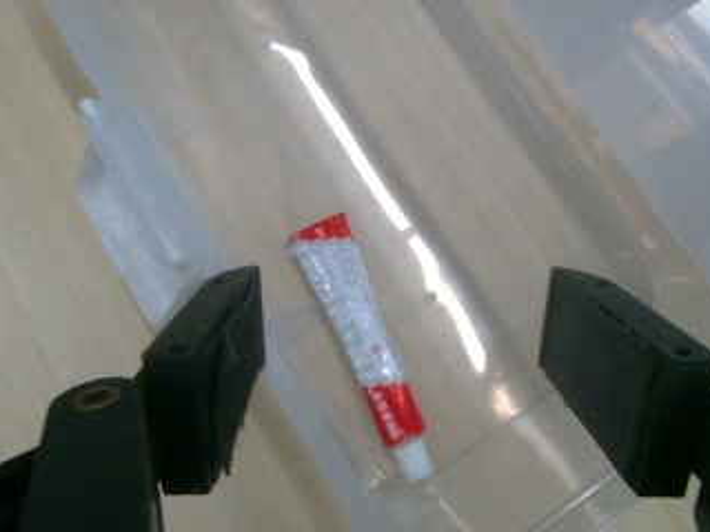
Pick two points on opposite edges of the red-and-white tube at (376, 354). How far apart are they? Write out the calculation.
True span ≈ 12.9 cm
Endpoints: (312, 224), (432, 467)
Apparent span = √((432 − 312)² + (467 − 224)²) = 271 px
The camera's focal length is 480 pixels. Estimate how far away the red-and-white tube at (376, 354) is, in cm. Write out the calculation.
Depth = focal length × true span ÷ apparent span = 480 × 12.9 ÷ 271 = 22.8 cm
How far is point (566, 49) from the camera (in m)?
0.273
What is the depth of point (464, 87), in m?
0.266
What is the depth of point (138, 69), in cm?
25.9
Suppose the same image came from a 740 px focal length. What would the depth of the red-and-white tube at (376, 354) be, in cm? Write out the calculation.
Depth = focal length × true span ÷ apparent span = 740 × 12.9 ÷ 271 = 35.2 cm
